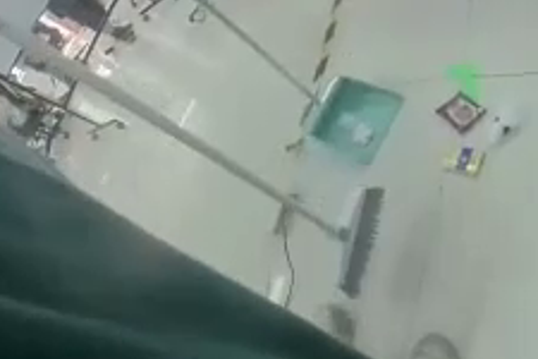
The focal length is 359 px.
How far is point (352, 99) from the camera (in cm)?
108.6
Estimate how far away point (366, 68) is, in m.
1.13
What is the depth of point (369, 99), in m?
1.06
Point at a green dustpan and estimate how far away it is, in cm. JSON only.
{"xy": [355, 120], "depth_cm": 108.3}
